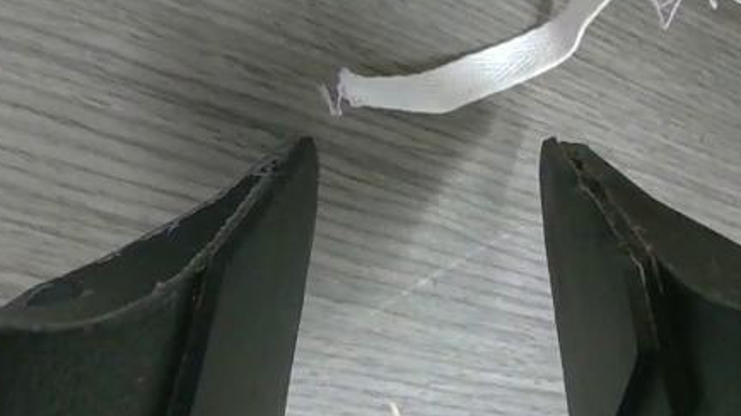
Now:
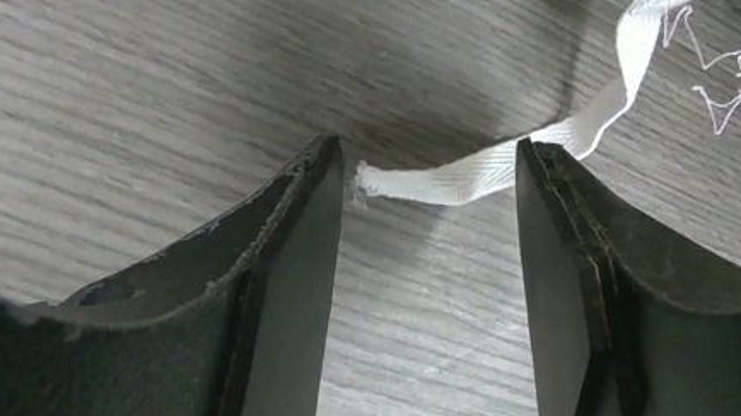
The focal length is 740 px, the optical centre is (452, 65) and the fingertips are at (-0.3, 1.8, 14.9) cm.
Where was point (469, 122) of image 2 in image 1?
[449, 30]
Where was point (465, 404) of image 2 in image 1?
[460, 315]
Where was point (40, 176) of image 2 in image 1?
[12, 97]
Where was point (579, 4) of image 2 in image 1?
out of view
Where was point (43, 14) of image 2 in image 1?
out of view
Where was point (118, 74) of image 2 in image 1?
out of view
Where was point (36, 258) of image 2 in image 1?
[16, 183]
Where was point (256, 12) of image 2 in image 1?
out of view
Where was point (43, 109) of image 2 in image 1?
[11, 28]
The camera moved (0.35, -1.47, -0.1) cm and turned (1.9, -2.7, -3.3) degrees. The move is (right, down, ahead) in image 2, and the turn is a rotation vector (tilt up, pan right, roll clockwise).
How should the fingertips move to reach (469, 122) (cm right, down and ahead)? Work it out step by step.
In image 1: (449, 30)
Lens distortion: small
Without the rotation = (449, 30) rotated by (-1.9, 2.7, 3.3) degrees = (485, 55)
Disparity in y = 55 - 122 = -67 px
Pixels from centre = 55 - 65 = -10 px
Depth = (focal length · move down - pixels from centre · move ahead) / disparity = (740 · (-1.47) - (-10) · (-0.1)) / (-67) = (-1087.8 - 1) / (-67) = -1088.8 / (-67) = 16.3 cm
Right of the camera = (x - centre x) · depth / focal length = (469 - 452) · 16.3 / 740 = 0.4 cm
Down from the camera = (y - centre y) · depth / focal length = (122 - 65) · 16.3 / 740 = 1.3 cm
From the fingertips = (right, down, depth) - fingertips = (0.4, 1.3, 16.3) - (-0.3, 1.8, 14.9) = (0.7, -0.5, 1.4) cm
Between the fingers? maybe
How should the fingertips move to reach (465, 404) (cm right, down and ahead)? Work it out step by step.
In image 1: (460, 315)
Lens distortion: small
Without the rotation = (460, 315) rotated by (-1.9, 2.7, 3.3) degrees = (480, 344)
Disparity in y = 344 - 404 = -60 px
Pixels from centre = 344 - 65 = 279 px
Depth = (focal length · move down - pixels from centre · move ahead) / disparity = (740 · (-1.47) - 279 · (-0.1)) / (-60) = (-1087.8 - (-27.9)) / (-60) = -1059.9 / (-60) = 17.7 cm
Right of the camera = (x - centre x) · depth / focal length = (465 - 452) · 17.7 / 740 = 0.3 cm
Down from the camera = (y - centre y) · depth / focal length = (404 - 65) · 17.7 / 740 = 8.1 cm
From the fingertips = (right, down, depth) - fingertips = (0.3, 8.1, 17.7) - (-0.3, 1.8, 14.9) = (0.6, 6.3, 2.8) cm
Between the fingers? no
